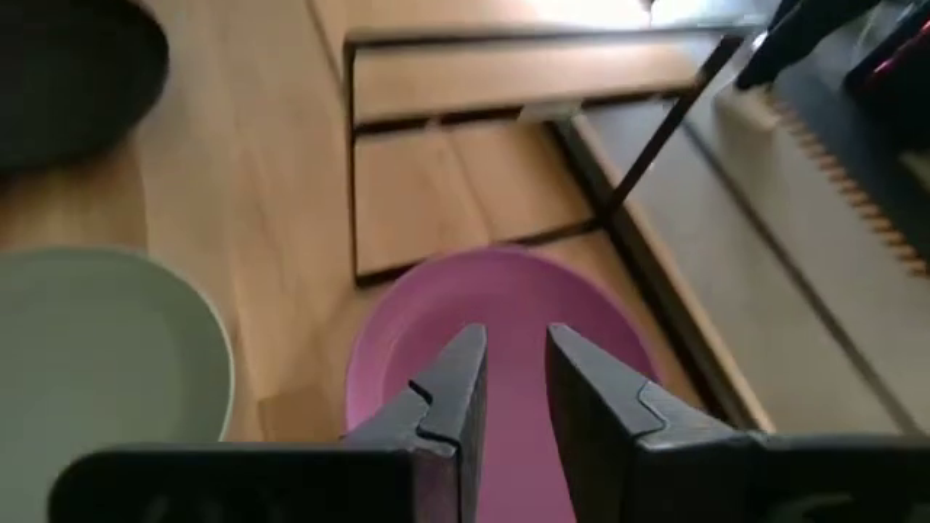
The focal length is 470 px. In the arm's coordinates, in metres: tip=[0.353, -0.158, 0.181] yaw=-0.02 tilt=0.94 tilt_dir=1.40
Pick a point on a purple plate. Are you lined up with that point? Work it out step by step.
Purple plate: pixel (500, 314)
Where the gripper would land, going straight down: (421, 470)
Error right in the image ~ 0.046 m
Error up in the image ~ 0.098 m
Image right, in the arm's axes = (cos(yaw), sin(yaw)) = (cos(-0.02), sin(-0.02)) = (1.000, -0.020)
Image up, in the arm's axes = (-sin(yaw), cos(yaw)) = (0.020, 1.000)
Move = error right * image right + error up * image up = 0.046 * (1.000, -0.020) + 0.098 * (0.020, 1.000) = (0.048, 0.097) m
Goal = tip + move = (0.353, -0.158) + (0.048, 0.097) = (0.401, -0.061) m
Distance to move = sqrt(0.048**2 + 0.097**2) = 0.108 m
Lined up (within 0.02 m)? 0.108 >= 0.02, so no
